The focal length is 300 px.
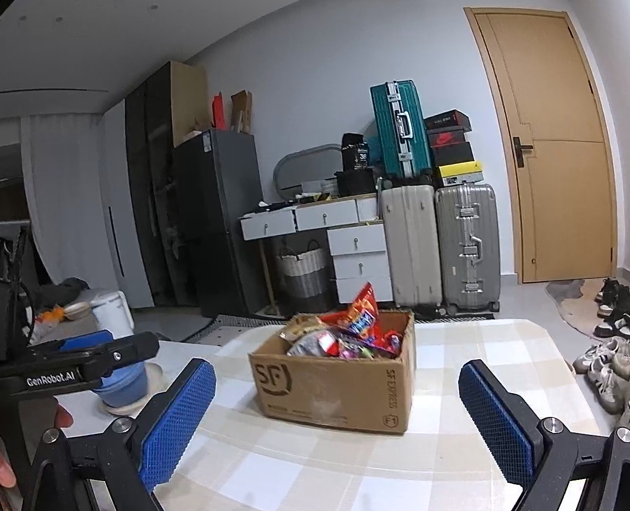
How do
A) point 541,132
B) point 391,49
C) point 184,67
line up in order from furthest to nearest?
point 184,67 > point 391,49 > point 541,132

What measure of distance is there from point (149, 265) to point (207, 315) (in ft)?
3.38

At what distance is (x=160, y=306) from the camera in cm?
305.8

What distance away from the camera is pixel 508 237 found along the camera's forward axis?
1.97 meters

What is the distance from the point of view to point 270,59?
2.38 m

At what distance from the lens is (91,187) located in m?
2.90

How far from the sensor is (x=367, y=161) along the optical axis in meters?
1.89

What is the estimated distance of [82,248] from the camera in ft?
9.30

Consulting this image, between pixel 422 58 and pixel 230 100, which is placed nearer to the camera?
pixel 422 58

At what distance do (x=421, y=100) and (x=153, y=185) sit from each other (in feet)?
8.55

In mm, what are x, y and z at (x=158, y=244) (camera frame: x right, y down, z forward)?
(-1651, -145, 2831)

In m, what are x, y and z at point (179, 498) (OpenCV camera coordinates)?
(-0.176, 0.292, 0.246)

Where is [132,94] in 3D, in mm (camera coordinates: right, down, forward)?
(-2135, -1904, 2602)

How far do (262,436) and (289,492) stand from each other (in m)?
0.11

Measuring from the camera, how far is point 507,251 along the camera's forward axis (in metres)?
2.00

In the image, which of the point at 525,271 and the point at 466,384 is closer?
the point at 466,384

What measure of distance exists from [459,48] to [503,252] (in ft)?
5.64

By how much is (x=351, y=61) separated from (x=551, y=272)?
7.909ft

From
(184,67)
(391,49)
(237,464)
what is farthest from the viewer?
(184,67)

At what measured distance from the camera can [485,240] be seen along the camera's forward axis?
5.146 ft

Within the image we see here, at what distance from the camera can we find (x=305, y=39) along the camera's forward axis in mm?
2202

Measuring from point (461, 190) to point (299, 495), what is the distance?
5.625ft
